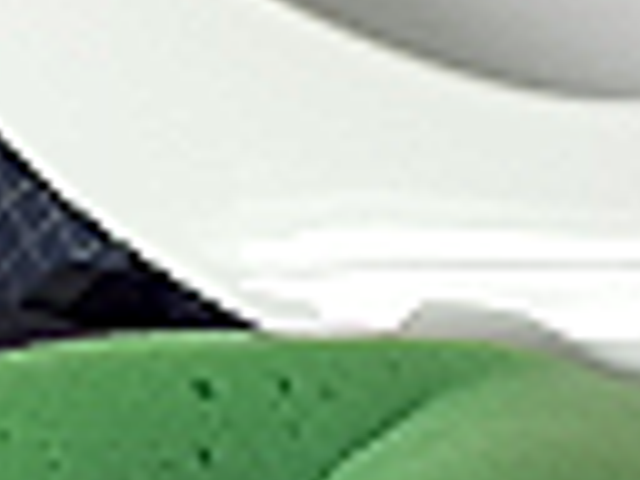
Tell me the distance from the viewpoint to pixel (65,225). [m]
That's 0.858 meters.
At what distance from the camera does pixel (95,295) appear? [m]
It's 0.737 meters away.
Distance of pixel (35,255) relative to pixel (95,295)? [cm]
I get 18.9 centimeters.
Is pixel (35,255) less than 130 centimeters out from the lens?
yes
